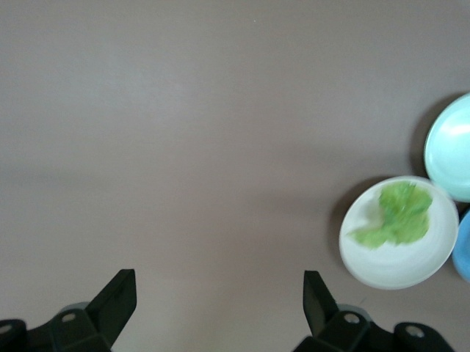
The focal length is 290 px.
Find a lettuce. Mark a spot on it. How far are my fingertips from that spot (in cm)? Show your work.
Where the fingertips would meet: pixel (219, 286), depth ≈ 16.4 cm
Lettuce: pixel (404, 202), depth ≈ 53.7 cm
Ahead = object depth - fingertip depth = 53.7 - 16.4 = 37.3 cm
Right of the fingertips ≈ 32.8 cm
Down from the fingertips ≈ -1.9 cm
Straight-line distance = √(ahead² + right² + down²) = √(37.3² + 32.8² + (-1.9)²) = 49.7 cm
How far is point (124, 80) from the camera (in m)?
0.505
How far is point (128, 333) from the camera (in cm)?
61.6
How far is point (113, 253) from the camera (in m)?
0.576
